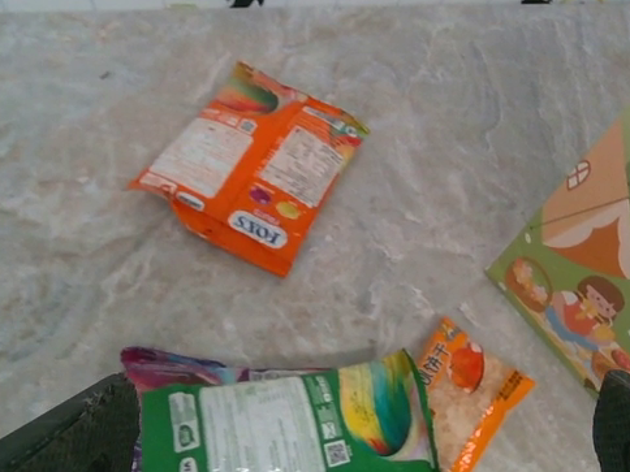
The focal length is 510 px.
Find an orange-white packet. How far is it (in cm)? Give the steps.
Pixel: (250, 164)
Opposite edges: (188, 126), (323, 203)
Span in pixels = √((323 − 188)² + (203 − 126)²) = 155 px
Physical span ≈ 12.5 cm
Distance from the camera = focal length × physical span / span in pixels = 510 × 12.5 / 155 = 41.1 cm
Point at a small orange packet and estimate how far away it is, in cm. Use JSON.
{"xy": [471, 392], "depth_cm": 32.9}
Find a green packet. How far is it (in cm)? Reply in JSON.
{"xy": [289, 444], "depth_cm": 26.6}
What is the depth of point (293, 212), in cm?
38.7
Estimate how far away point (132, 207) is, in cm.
38.3
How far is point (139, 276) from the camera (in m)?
0.354
